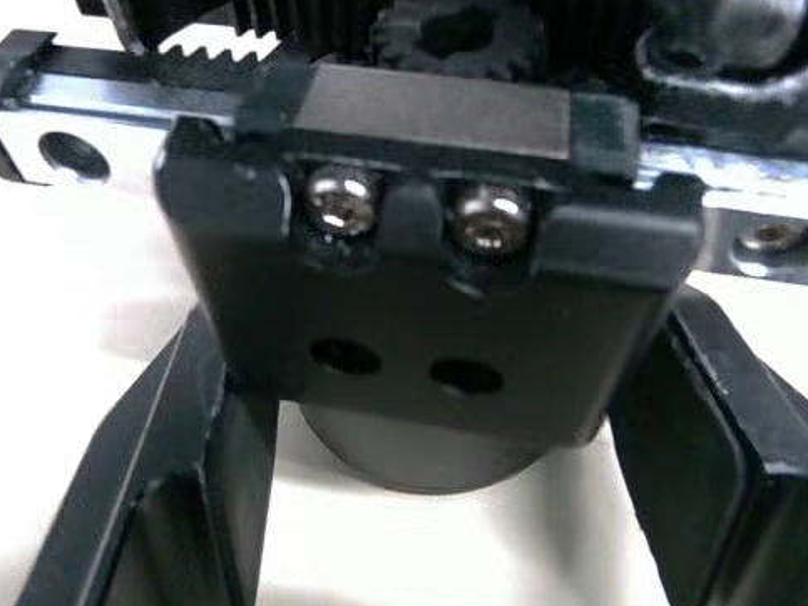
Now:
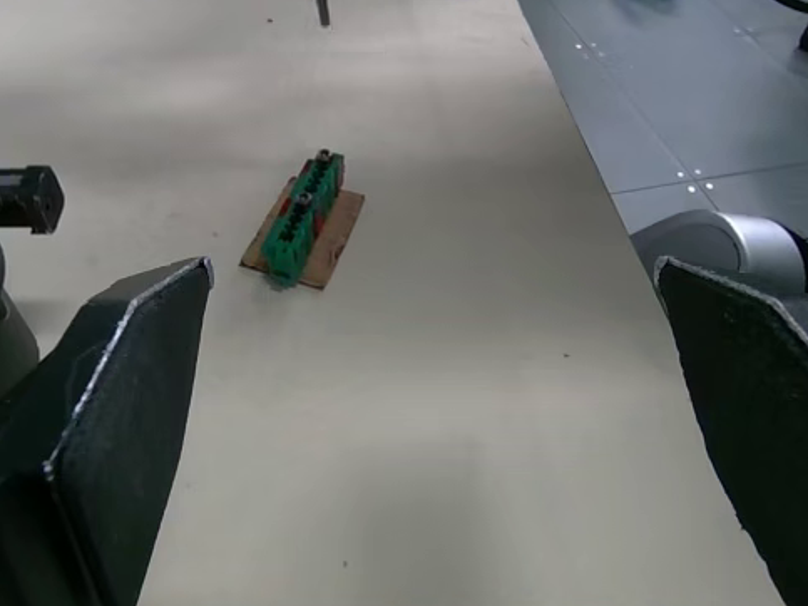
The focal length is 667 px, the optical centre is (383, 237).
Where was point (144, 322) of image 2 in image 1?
on the gripper
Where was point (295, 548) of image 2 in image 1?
out of view
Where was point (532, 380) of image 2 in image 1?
out of view
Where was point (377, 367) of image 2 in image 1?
out of view
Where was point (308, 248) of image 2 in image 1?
out of view
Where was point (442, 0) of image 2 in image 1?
out of view
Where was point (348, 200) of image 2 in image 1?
out of view
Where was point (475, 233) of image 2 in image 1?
out of view
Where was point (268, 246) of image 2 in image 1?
out of view
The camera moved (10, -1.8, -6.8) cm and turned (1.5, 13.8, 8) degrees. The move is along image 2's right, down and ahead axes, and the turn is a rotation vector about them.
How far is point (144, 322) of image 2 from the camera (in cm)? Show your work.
In image 1: it moves with the camera, so can't triangulate
Depth by eye: about 7.5 cm
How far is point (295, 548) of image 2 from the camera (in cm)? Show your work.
In image 1: out of view, so can't triangulate
Depth by eye: about 15.1 cm
